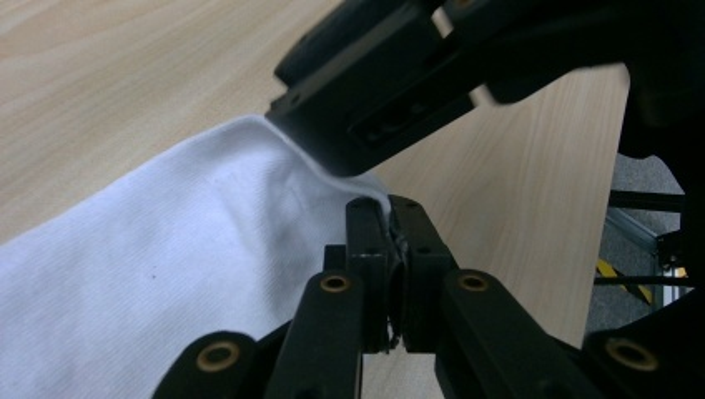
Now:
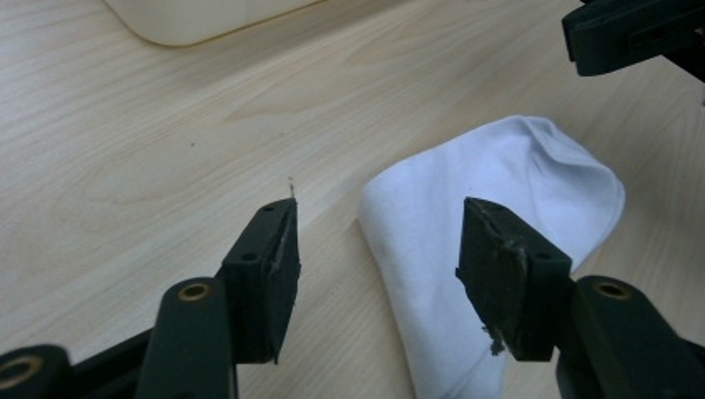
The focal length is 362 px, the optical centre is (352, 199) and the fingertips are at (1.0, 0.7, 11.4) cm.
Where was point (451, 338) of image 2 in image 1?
out of view
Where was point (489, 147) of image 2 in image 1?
[204, 177]
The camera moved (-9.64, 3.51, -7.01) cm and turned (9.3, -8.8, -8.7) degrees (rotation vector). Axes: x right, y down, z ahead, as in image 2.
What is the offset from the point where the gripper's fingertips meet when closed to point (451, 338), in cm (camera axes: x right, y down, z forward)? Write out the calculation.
Match in image 1: out of view, so can't triangulate
Estimated depth ≈ 13.4 cm
Right of the camera = (x - centre x) * depth / focal length = (451 - 352) * 13.4 / 362 = 3.7 cm
Down from the camera = (y - centre y) * depth / focal length = (338 - 199) * 13.4 / 362 = 5.1 cm
From the fingertips = (right, down, depth) - fingertips = (3.7, 5.1, 13.4) - (1.0, 0.7, 11.4) = (2.7, 4.4, 2.0) cm
Is that point where the fingertips would close? no
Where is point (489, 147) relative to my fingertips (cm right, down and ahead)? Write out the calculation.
Match in image 1: (204, 177)
Lens distortion: small
Corrected for the turn = (204, 177) rotated by (-9.3, 8.8, 8.7) degrees = (266, 218)
Disparity in x = 266 - 489 = -223 px
Pixels from centre = 266 - 352 = -86 px
Depth = (focal length * move right - pixels from centre * move ahead) / disparity = (362 * (-9.64) - (-86) * (-7.01)) / (-223) = (-3489.68 - 602.86) / (-223) = -4092.54 / (-223) = 18.4 cm
Right of the camera = (x - centre x) * depth / focal length = (489 - 352) * 18.4 / 362 = 7.0 cm
Down from the camera = (y - centre y) * depth / focal length = (147 - 199) * 18.4 / 362 = -2.6 cm
From the fingertips = (right, down, depth) - fingertips = (7.0, -2.6, 18.4) - (1.0, 0.7, 11.4) = (6.0, -3.3, 7.0) cm
Is that point where the fingertips would close? no
